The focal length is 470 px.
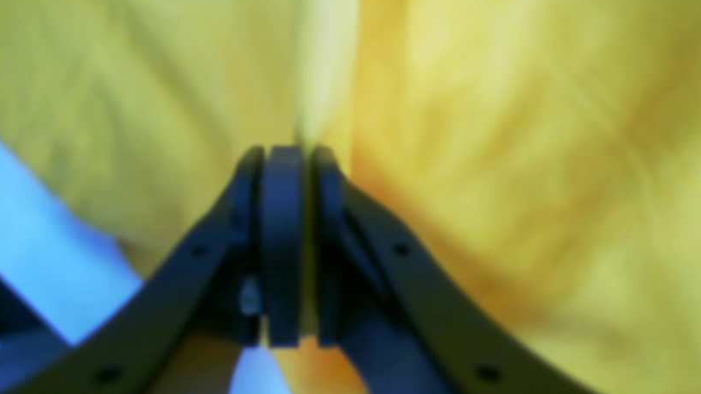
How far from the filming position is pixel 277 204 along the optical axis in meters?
0.092

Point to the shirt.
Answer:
(569,109)

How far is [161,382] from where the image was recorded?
57mm

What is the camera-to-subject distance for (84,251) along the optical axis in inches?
8.54

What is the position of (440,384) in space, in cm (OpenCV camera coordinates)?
(1.1, 2.4, 6.0)

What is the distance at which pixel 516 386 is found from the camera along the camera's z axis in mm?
58

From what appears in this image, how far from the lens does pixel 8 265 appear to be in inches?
8.99

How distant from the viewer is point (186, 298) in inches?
2.73

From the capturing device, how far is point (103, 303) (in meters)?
0.211

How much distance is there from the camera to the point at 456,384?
0.188 feet
